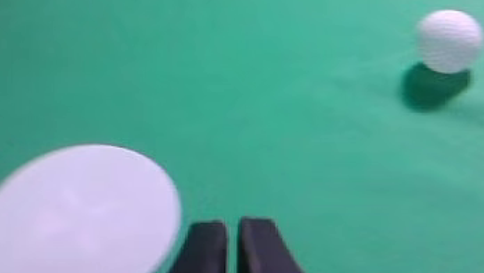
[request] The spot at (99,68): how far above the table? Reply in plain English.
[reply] Its height is 0.0 cm.
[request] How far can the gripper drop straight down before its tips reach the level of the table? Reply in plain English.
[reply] The tips are 21.2 cm up.
